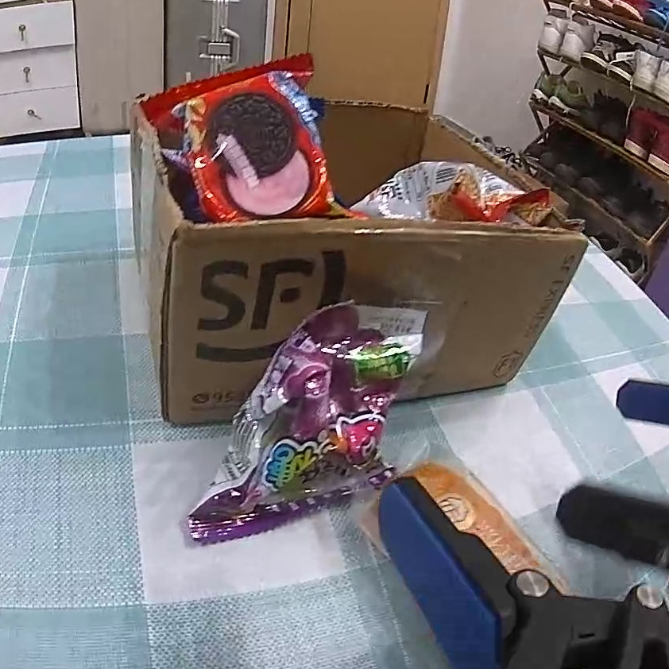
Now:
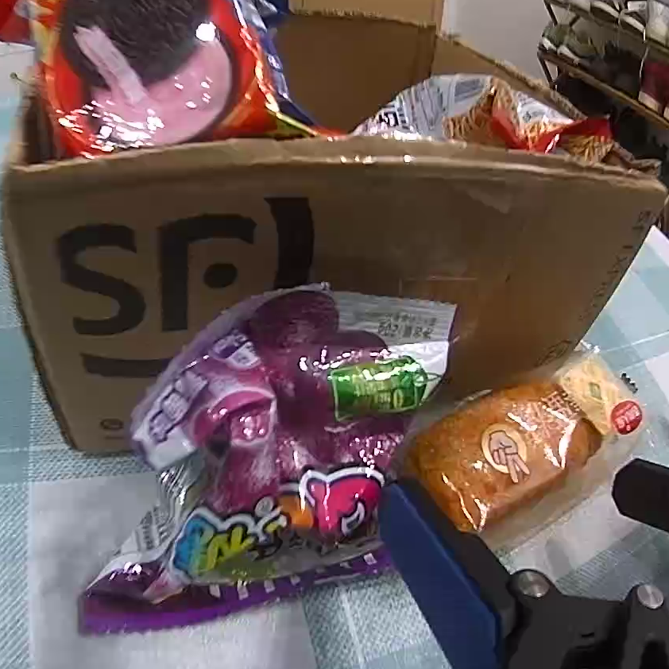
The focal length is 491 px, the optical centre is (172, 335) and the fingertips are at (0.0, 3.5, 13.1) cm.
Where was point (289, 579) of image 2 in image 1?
[323, 496]
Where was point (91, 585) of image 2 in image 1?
[198, 505]
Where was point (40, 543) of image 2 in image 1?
[144, 485]
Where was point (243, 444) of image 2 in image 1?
[313, 397]
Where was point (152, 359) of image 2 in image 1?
[241, 348]
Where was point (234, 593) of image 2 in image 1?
[288, 508]
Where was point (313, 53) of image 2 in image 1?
[334, 134]
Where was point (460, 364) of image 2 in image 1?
[436, 365]
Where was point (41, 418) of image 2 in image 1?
[139, 399]
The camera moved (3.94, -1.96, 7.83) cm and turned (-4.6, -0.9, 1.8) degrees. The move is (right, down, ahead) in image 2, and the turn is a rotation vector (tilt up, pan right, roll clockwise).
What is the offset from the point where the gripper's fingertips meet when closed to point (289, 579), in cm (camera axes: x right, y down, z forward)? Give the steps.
In image 1: (323, 496)
Lens distortion: too large to triangulate
Depth by eye ≈ 14.1 cm
Right of the camera ≈ 3.8 cm
Down from the camera ≈ 7.9 cm
From the fingertips = (right, down, depth) - fingertips = (3.8, 7.9, 14.1) - (0.0, 3.5, 13.1) = (3.8, 4.4, 1.0) cm
Is that point where the fingertips would close? no
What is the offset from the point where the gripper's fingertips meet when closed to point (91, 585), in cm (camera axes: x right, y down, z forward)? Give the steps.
In image 1: (198, 505)
Lens distortion: too large to triangulate
Depth by eye ≈ 14.4 cm
Right of the camera ≈ -2.7 cm
Down from the camera ≈ 8.2 cm
From the fingertips = (right, down, depth) - fingertips = (-2.7, 8.2, 14.4) - (0.0, 3.5, 13.1) = (-2.7, 4.7, 1.3) cm
Is that point where the fingertips would close? no
